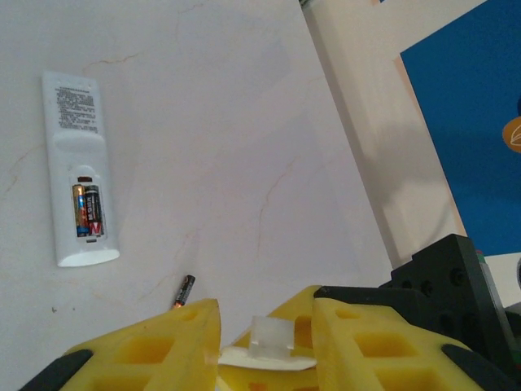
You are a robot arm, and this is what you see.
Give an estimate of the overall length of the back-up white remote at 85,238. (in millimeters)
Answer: 180 millimeters.
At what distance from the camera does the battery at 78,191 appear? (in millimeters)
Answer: 277 millimeters or so.
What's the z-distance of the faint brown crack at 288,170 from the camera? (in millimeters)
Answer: Estimated at 499 millimeters.
